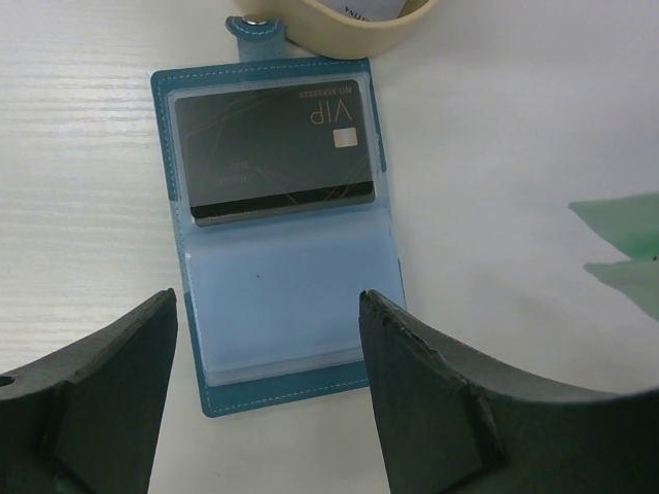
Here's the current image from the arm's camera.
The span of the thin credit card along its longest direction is 8 cm.
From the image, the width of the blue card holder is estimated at 10 cm.
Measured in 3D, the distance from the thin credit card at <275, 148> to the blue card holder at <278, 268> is 5 cm.
